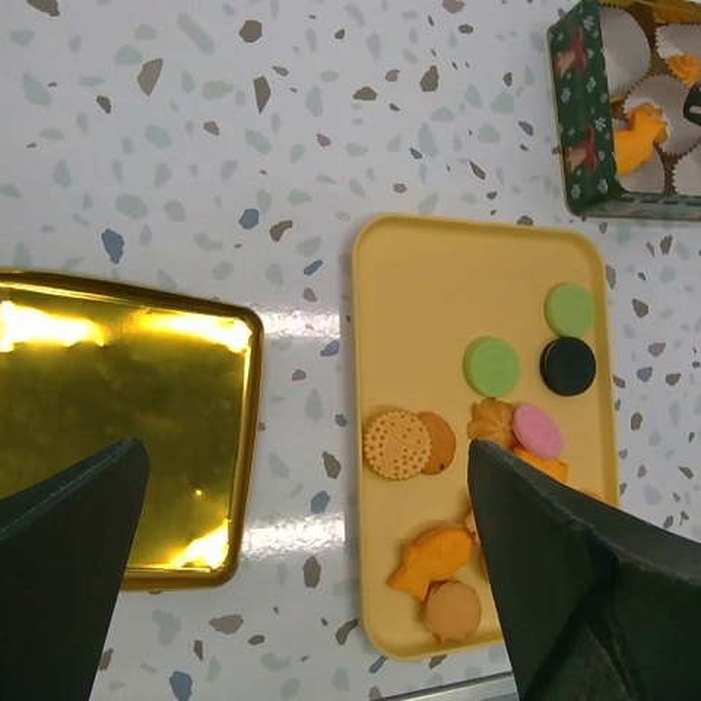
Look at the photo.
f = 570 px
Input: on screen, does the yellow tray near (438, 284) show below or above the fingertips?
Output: above
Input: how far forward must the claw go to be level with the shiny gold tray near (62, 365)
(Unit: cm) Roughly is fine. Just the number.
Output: 14
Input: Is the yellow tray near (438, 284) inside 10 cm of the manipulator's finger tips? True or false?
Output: false
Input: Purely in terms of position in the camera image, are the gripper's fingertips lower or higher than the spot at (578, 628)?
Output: higher
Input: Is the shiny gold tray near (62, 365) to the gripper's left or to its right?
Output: left
